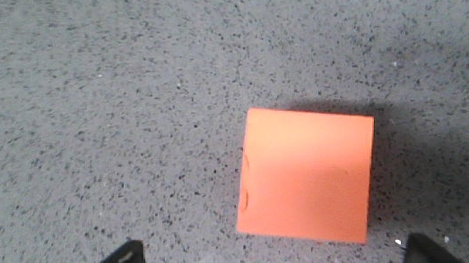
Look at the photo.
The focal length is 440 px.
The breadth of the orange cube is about 61 mm.
